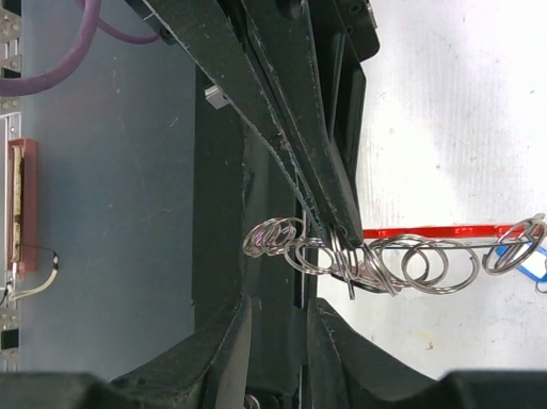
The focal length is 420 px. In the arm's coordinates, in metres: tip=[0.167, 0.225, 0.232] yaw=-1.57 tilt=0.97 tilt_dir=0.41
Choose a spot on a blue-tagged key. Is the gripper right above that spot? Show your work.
Blue-tagged key: at (534, 268)
Going straight down, the gripper lands at: (420, 273)
Error right in the image ≈ 0.083 m
Error up in the image ≈ 0.007 m
Image right, in the arm's axes = (cos(yaw), sin(yaw)) = (cos(-1.57), sin(-1.57)) = (0.001, -1.000)
Image up, in the arm's axes = (-sin(yaw), cos(yaw)) = (1.000, 0.001)
Move = error right × image right + error up × image up = 0.083 × (0.001, -1.000) + 0.007 × (1.000, 0.001) = (0.007, -0.083) m
New position = tip + move = (0.167, 0.225) + (0.007, -0.083) = (0.174, 0.142) m
Length of the move = √(0.007² + (-0.083)²) = 0.083 m
Lined up (within 0.02 m)? 0.083 ≥ 0.02, so no
